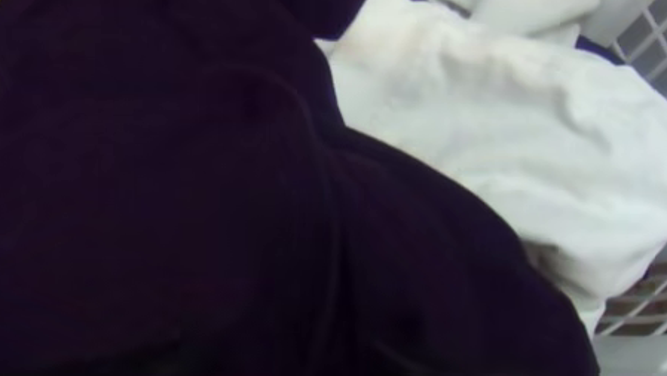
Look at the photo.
Input: How far back from the lens is the point at (545, 3)?
1: 42.1 centimetres 2: 19.5 centimetres 3: 28.7 centimetres 4: 13.3 centimetres
Output: 3
Input: What's the camera's distance to the point at (493, 144)?
1: 27.3 centimetres 2: 9.8 centimetres 3: 45.7 centimetres 4: 16.3 centimetres
Output: 4
Input: In this picture, how far from the camera is the point at (583, 170)?
1: 10.8 centimetres 2: 15.4 centimetres 3: 22.0 centimetres
Output: 2
